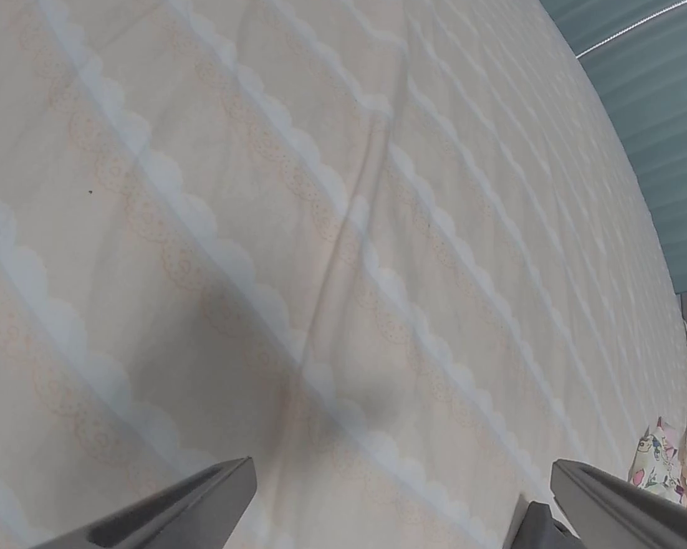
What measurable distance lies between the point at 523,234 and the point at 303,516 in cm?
30.0

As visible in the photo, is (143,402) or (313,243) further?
(313,243)

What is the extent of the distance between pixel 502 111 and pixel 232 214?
33.7cm

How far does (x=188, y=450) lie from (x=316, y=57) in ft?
0.82

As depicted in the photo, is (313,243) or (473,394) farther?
(473,394)

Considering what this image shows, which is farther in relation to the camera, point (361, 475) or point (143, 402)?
point (361, 475)

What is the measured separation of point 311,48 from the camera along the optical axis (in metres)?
0.21

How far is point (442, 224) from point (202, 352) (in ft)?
0.59

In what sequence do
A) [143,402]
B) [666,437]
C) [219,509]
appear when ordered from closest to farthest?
1. [219,509]
2. [143,402]
3. [666,437]

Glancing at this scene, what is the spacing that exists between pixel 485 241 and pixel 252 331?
200mm

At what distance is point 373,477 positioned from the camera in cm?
15.9

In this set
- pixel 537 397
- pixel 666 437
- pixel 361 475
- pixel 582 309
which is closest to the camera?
pixel 361 475

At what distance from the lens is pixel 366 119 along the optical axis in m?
0.22

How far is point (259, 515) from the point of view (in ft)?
0.42

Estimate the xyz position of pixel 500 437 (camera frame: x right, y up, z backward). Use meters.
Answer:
(0.121, -0.128, -0.214)

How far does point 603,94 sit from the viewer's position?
38.41 inches

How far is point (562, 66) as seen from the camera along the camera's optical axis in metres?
0.60

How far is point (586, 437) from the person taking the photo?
0.948ft

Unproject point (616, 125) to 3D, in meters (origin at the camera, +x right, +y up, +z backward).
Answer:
(1.105, 0.670, -1.005)

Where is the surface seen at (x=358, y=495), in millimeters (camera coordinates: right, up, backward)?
(4, -119, -152)

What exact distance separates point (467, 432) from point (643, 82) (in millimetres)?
1524

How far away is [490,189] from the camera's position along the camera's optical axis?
0.28m

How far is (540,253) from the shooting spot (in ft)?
0.99
